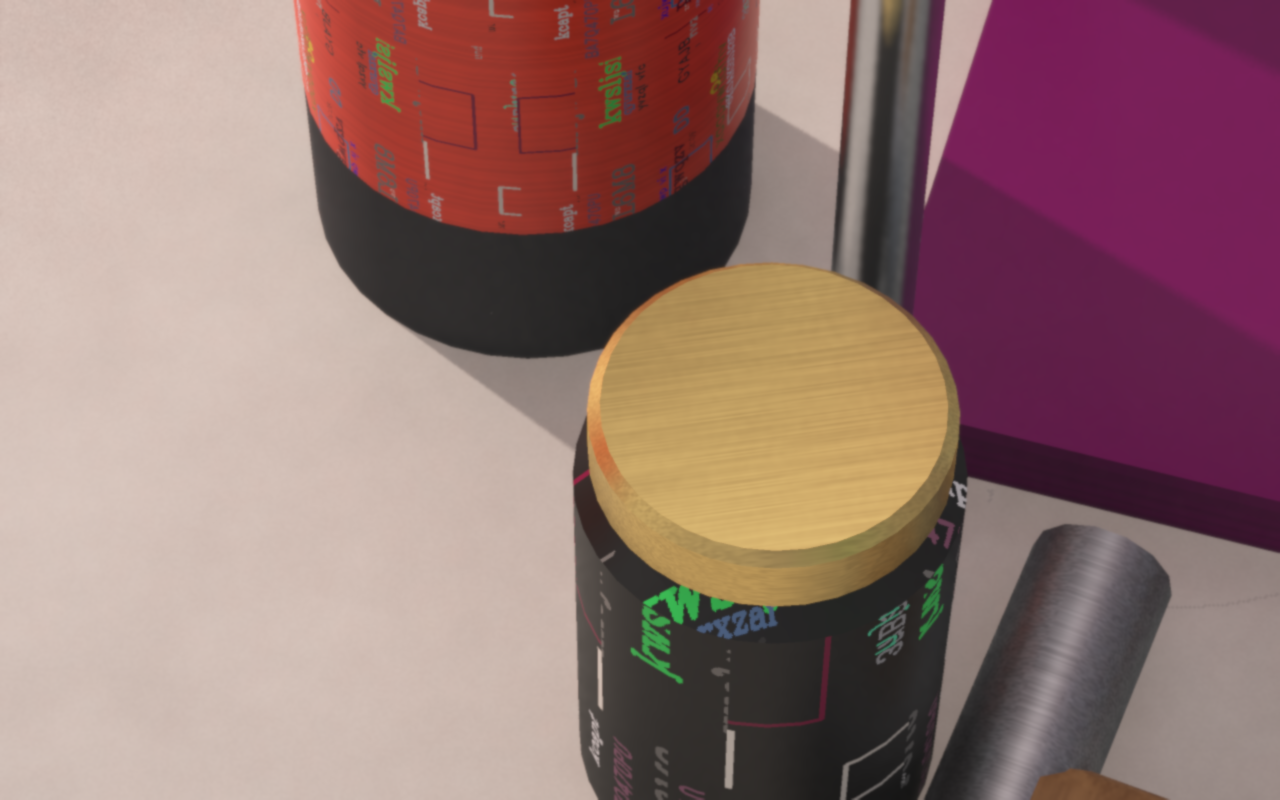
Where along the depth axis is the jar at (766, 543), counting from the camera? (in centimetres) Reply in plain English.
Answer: About 57 cm.
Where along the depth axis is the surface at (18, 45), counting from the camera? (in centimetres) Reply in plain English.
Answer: About 77 cm.
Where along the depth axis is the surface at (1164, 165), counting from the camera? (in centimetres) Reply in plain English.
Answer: About 73 cm.
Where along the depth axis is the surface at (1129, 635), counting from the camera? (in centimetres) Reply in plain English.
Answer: About 66 cm.
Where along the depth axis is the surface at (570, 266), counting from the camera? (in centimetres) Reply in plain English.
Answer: About 70 cm.
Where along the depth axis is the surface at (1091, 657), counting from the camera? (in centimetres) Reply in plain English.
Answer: About 65 cm.
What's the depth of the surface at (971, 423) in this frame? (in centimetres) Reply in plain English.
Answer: Somewhere near 69 cm.
